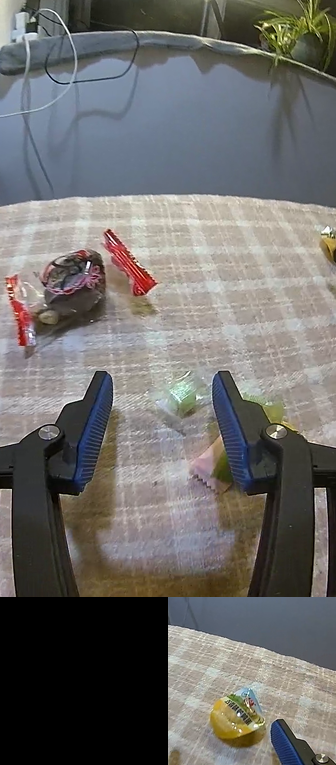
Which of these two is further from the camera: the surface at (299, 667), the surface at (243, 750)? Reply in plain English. The surface at (299, 667), it's more distant.
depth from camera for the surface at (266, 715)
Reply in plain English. Estimated at 16.0 cm.
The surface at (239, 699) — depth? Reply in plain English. It's roughly 14.9 cm from the lens.
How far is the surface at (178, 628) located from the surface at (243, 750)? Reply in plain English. They're about 17.5 cm apart.
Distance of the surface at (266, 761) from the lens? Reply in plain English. About 13.7 cm.
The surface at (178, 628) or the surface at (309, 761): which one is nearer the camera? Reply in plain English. The surface at (309, 761) is nearer.
